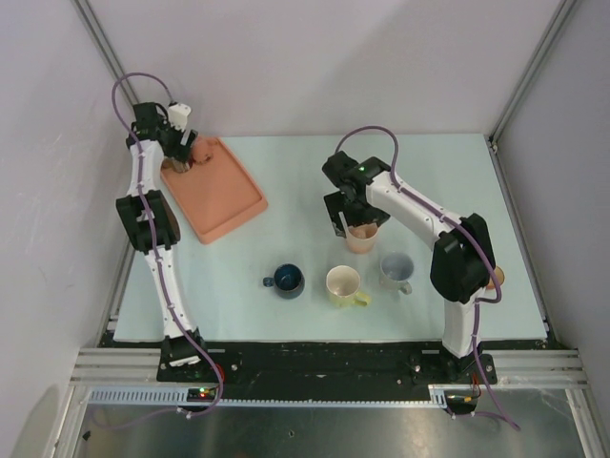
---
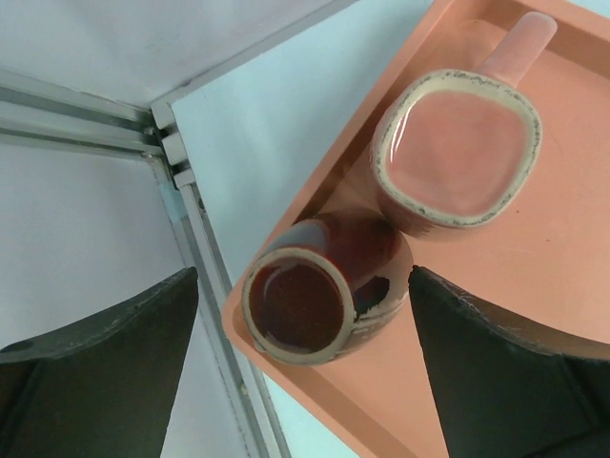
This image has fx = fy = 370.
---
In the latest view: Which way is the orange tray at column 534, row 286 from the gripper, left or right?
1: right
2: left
1
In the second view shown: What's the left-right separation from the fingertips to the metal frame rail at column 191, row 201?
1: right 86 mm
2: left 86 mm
2
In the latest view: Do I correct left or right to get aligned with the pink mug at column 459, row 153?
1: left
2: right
2
